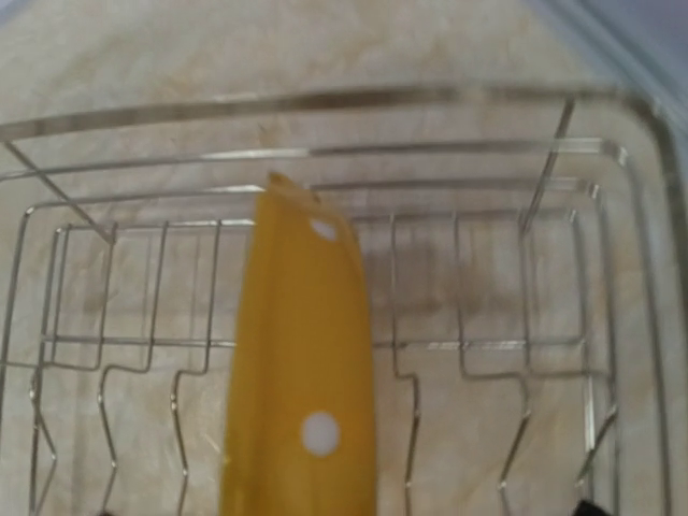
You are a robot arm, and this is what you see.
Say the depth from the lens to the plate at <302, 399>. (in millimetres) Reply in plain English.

About 87 mm from the camera.

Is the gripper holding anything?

Nothing that can be seen

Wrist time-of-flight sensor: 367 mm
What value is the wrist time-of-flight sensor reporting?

367 mm

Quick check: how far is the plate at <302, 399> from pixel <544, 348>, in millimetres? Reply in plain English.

Estimated: 205 mm.

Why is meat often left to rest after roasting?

Resting helps the meat hold on to its juices when it is cut.

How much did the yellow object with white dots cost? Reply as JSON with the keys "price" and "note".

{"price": null, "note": "The photo doesn't show what it cost."}

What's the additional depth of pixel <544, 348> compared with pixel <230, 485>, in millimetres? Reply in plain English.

That's about 182 mm.

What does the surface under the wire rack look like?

Beige with a marbled pattern

